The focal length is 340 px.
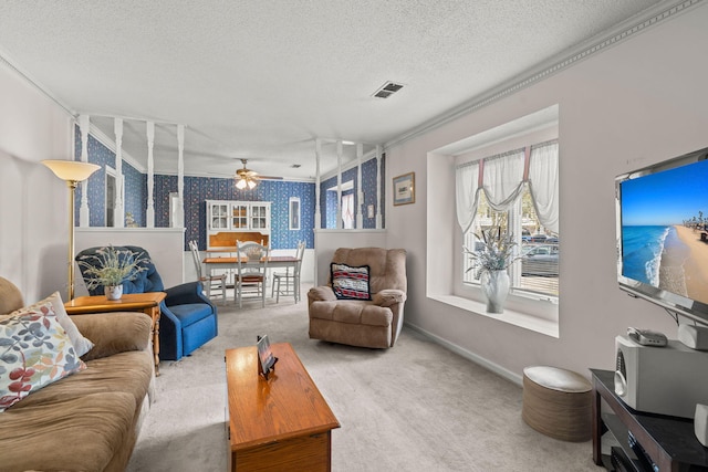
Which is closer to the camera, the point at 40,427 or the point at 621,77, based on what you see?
the point at 40,427

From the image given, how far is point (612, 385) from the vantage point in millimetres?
1675

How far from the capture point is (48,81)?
2998 mm

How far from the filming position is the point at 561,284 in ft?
8.20

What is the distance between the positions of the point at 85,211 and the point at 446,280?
4.31 metres

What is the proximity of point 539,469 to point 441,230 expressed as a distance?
2.72 meters

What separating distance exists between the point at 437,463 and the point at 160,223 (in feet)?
24.7

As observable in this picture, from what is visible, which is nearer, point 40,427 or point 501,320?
point 40,427

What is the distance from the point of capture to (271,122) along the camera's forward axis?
4.11m

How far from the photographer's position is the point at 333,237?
15.6 ft

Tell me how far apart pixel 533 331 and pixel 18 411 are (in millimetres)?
3061

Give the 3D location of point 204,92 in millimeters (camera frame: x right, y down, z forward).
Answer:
(-1411, -1354, 3209)

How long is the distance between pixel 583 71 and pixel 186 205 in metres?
7.58

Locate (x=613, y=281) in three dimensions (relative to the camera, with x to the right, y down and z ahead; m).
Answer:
(1.62, 0.28, 2.13)

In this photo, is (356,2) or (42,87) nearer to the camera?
(356,2)

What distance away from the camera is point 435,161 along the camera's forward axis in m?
4.11

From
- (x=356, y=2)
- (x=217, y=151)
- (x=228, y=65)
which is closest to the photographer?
(x=356, y=2)

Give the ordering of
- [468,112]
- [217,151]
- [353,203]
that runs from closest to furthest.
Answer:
[468,112]
[217,151]
[353,203]

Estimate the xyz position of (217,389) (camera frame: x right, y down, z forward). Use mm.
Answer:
(-1056, 1189, 2635)

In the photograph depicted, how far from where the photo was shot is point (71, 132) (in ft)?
12.4

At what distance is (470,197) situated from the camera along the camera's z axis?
12.7 feet

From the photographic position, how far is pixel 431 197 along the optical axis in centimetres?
411

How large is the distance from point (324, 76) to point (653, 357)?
2.79m
